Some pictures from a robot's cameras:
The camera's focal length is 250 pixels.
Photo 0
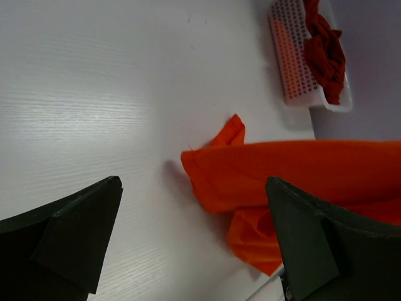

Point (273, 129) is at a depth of 57.9 centimeters.
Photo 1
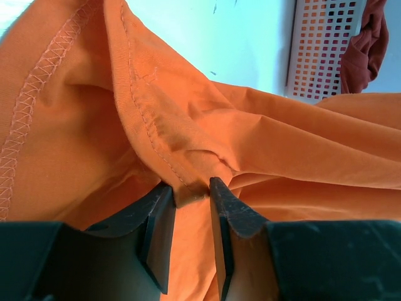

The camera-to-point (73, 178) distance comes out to 11.2 centimeters.
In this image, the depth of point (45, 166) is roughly 10.2 centimeters.
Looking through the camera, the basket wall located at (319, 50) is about 41.4 centimeters away.
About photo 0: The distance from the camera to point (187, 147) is 38.6 centimeters.
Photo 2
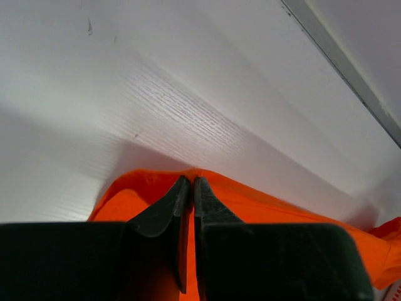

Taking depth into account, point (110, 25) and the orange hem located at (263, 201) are 24.7 centimeters apart.
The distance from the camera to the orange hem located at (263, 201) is 30.6 centimeters.
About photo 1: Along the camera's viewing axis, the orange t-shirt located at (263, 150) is 20.1 centimeters out.
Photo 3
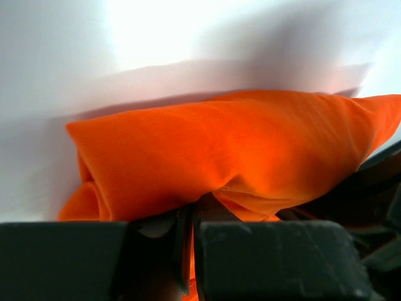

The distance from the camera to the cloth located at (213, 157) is 10.6 centimeters.
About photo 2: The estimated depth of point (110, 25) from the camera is 19.5 centimeters.
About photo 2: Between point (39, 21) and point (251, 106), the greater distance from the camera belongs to point (251, 106).
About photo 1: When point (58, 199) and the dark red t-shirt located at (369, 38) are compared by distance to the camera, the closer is point (58, 199).
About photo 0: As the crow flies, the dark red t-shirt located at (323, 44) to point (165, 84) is 39.9 centimeters.
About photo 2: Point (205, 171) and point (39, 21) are 18.6 centimeters apart.
